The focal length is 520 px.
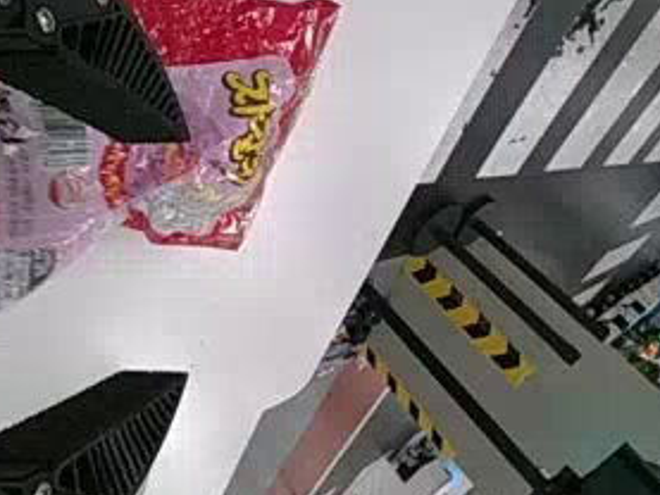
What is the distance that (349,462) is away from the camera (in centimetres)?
538.8

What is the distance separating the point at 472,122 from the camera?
2.055m

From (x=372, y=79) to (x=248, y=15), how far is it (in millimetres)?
153

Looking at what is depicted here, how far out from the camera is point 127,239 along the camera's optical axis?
36.5cm

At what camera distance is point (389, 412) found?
4.906 meters

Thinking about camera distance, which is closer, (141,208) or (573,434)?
(141,208)

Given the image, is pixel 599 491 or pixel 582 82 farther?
pixel 582 82

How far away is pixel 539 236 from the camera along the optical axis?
3777 mm

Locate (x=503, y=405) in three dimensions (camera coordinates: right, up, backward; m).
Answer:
(0.788, -0.717, -2.273)

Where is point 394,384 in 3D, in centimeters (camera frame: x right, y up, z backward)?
(35.2, -74.3, -276.8)

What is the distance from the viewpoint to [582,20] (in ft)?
6.663

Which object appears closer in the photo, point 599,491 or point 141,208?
point 141,208

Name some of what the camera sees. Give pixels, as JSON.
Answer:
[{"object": "barcode", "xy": [63, 139]}]

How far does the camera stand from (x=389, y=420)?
201.90 inches

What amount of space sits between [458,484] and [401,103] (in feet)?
25.513

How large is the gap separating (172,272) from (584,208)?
4199mm

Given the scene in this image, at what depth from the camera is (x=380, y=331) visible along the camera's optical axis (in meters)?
2.793

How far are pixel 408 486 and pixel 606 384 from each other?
464.3cm
